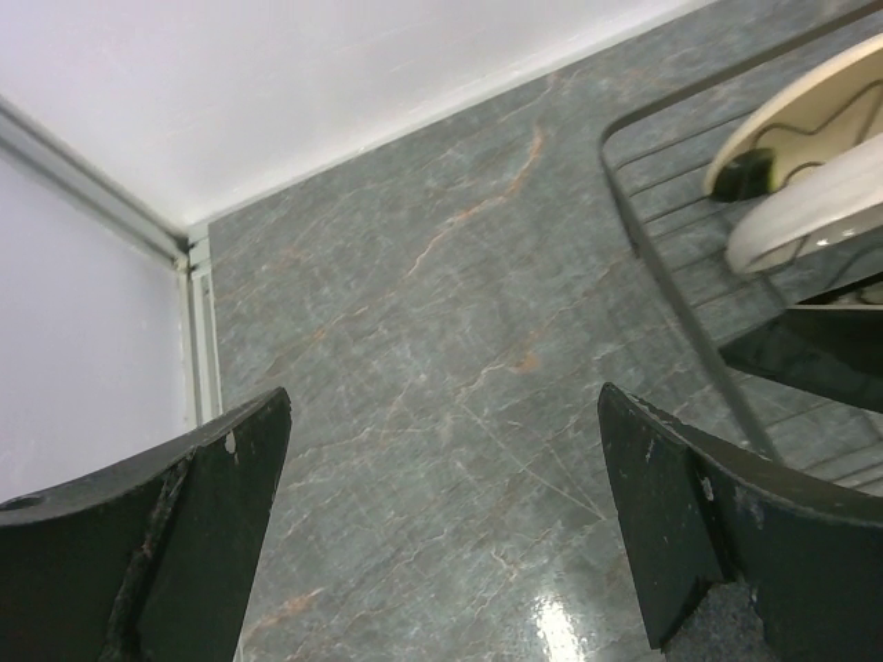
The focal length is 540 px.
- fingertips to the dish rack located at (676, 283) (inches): 11
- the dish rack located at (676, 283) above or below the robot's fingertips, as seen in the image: above
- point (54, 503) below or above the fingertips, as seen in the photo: below
